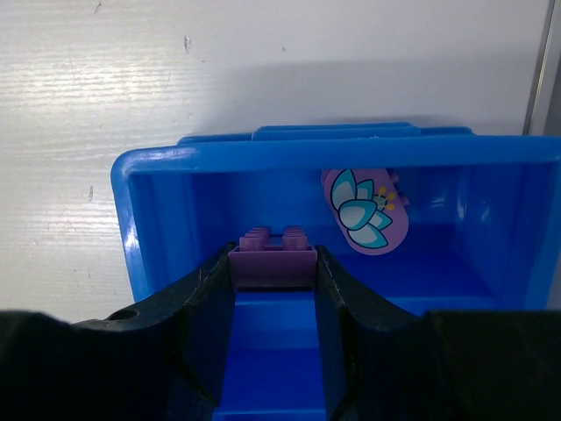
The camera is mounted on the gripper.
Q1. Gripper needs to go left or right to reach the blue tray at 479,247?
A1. right

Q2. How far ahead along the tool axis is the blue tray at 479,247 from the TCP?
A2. approximately 3.2 centimeters

